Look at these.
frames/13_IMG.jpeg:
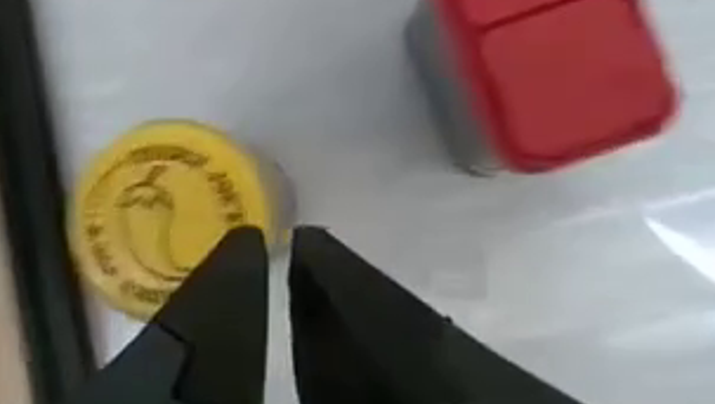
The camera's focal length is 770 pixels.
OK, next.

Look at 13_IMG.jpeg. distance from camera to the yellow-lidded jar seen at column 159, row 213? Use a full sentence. The yellow-lidded jar seen at column 159, row 213 sits 17.8 cm from the camera.
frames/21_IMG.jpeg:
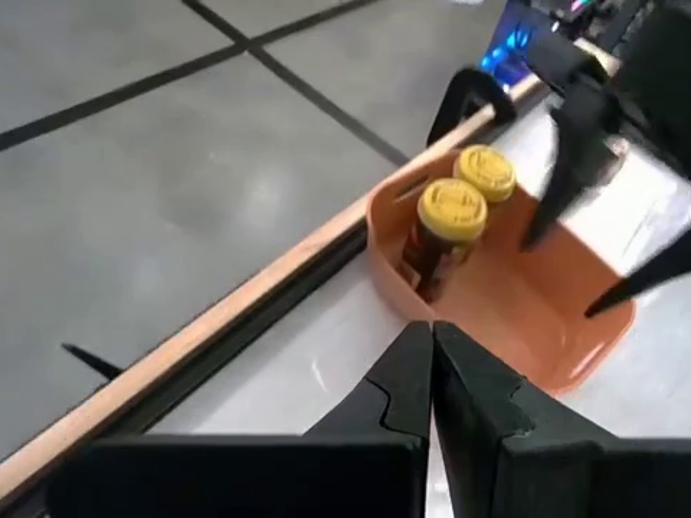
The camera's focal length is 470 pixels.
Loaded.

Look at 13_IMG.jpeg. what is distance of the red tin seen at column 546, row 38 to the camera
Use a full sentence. The camera is separated from the red tin seen at column 546, row 38 by 20.5 cm.
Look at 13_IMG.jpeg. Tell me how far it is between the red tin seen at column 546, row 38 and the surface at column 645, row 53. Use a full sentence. Measured in 3D, the distance from the red tin seen at column 546, row 38 to the surface at column 645, row 53 is 2.5 cm.
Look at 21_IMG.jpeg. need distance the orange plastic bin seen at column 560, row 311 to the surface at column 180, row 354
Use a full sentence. As the crow flies, the orange plastic bin seen at column 560, row 311 to the surface at column 180, row 354 is 31.7 cm.
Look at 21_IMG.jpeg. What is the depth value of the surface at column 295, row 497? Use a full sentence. The estimated depth of the surface at column 295, row 497 from the camera is 3.5 cm.
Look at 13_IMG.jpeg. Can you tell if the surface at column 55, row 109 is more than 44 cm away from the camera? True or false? False.
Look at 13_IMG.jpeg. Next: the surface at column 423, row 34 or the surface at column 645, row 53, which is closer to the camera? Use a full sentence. Comparing the surface at column 423, row 34 with the surface at column 645, row 53, the nearer to the camera is the surface at column 645, row 53.
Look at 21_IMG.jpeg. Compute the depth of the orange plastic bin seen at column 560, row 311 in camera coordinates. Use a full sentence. The camera is separated from the orange plastic bin seen at column 560, row 311 by 40.2 cm.
